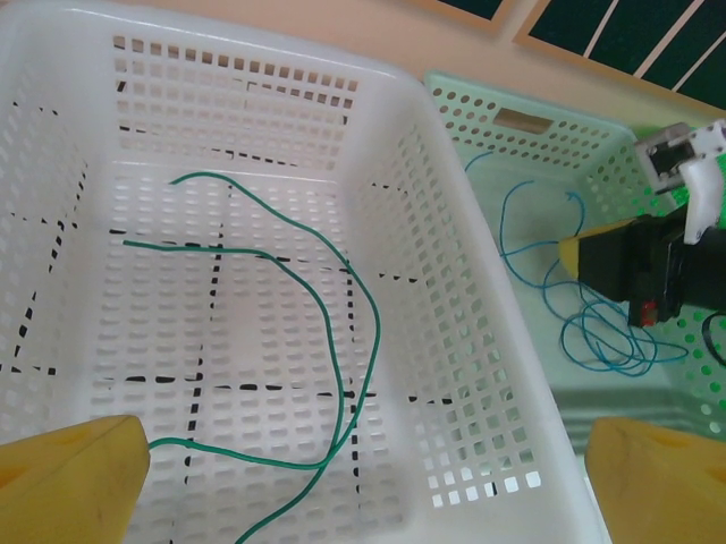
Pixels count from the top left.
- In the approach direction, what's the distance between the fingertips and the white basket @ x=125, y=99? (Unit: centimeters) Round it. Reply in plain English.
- Along the gripper's pointing direction, the white basket @ x=125, y=99 lies ahead of the fingertips by 26 cm.
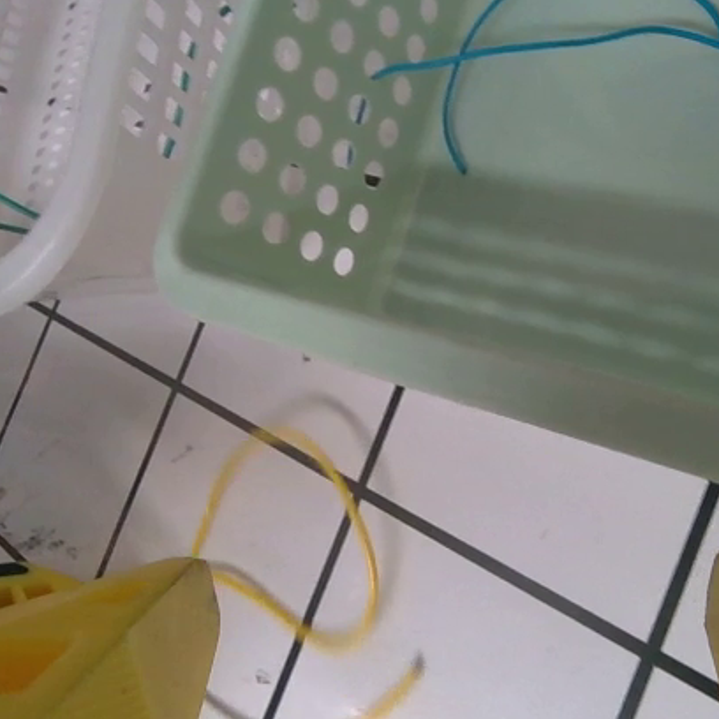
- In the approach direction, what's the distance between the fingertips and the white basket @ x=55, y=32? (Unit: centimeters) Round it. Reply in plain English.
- Along the gripper's pointing direction, the white basket @ x=55, y=32 lies ahead of the fingertips by 34 cm.
